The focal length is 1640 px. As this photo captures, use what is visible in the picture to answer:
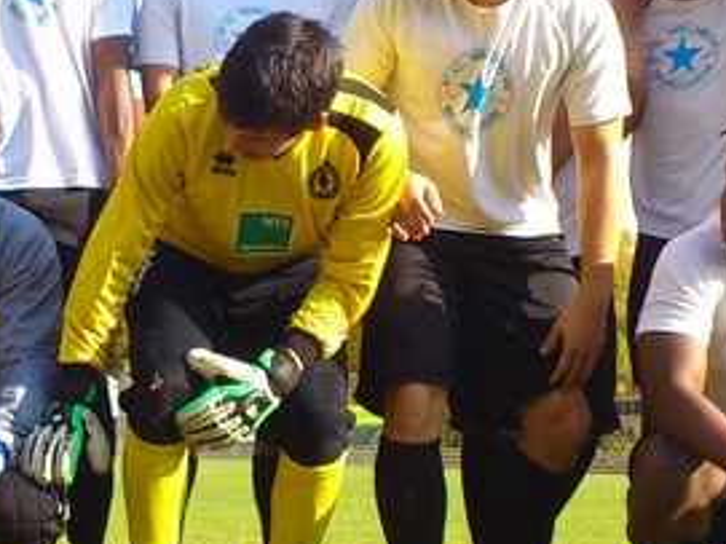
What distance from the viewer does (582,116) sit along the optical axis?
18.1 feet

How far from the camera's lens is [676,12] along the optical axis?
6.58 meters

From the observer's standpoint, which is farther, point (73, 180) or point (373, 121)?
point (73, 180)

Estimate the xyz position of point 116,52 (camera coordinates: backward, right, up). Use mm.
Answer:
(-6554, -995, 887)

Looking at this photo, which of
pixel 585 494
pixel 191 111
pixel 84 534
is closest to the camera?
pixel 191 111

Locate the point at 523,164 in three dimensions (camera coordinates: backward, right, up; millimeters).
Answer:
(-5607, 545, 366)

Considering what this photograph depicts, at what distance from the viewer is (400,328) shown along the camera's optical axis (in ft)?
17.4

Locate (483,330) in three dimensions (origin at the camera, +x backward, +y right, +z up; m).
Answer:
(-5.59, 0.41, -0.20)

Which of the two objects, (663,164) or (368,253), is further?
(663,164)

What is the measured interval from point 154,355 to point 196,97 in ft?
2.63

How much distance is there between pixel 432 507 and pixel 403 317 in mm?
615

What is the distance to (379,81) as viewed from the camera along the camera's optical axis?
5539 mm

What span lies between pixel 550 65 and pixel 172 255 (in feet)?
4.59

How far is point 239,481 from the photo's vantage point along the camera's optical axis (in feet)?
80.1

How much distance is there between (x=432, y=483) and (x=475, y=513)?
2.70 feet

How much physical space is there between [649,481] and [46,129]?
2.78 m

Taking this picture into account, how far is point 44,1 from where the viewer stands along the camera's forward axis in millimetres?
6459

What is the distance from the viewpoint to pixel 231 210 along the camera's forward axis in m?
5.14

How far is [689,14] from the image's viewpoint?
6.57m

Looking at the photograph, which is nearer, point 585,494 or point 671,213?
point 671,213

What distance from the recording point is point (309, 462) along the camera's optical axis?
5211 mm

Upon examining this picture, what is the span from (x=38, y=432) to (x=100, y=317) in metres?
0.41

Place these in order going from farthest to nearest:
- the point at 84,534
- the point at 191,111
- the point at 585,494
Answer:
the point at 585,494, the point at 84,534, the point at 191,111
